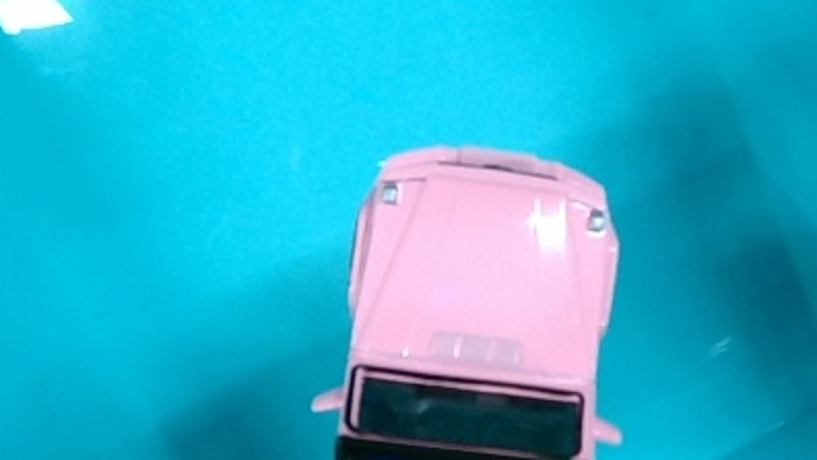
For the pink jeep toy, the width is 47 millimetres.
